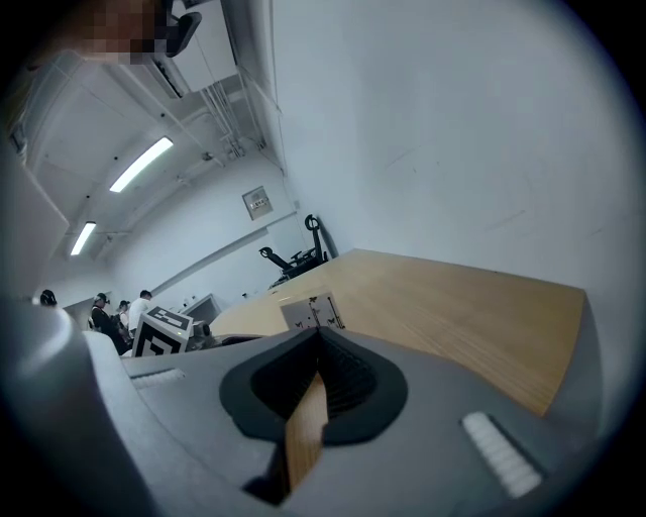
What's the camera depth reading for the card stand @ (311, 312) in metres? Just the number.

0.22

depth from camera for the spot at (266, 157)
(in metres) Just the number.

2.56

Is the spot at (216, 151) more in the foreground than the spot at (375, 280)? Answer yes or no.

No

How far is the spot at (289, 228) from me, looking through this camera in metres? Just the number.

2.80

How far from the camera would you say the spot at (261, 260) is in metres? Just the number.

2.87

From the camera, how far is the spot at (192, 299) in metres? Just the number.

2.72

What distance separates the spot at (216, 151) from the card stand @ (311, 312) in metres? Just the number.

3.22

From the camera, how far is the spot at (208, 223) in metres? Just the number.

2.55

